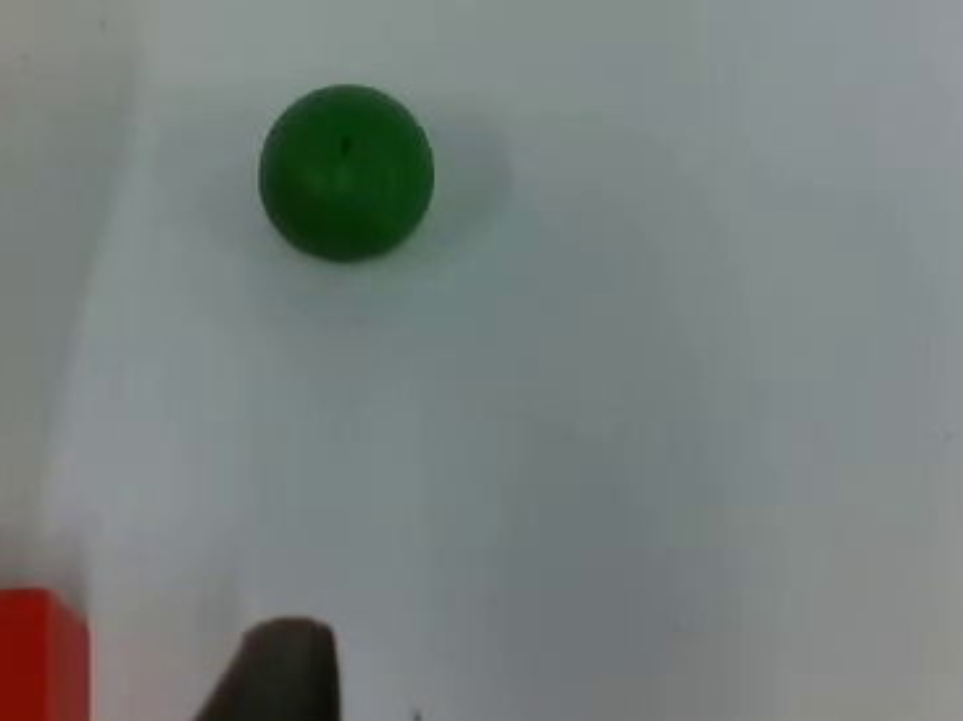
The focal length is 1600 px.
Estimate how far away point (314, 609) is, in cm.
38.5
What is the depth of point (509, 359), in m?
0.409
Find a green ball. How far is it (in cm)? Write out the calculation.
Location: (345, 159)
Endpoints: (345, 85), (345, 259)
Size in the image = 259 - 85 = 174 px
Physical size ≈ 4.3 cm
Distance = focal length * physical size / size in the image = 1600 * 4.3 / 174 = 39.5 cm
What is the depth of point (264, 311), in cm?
41.3
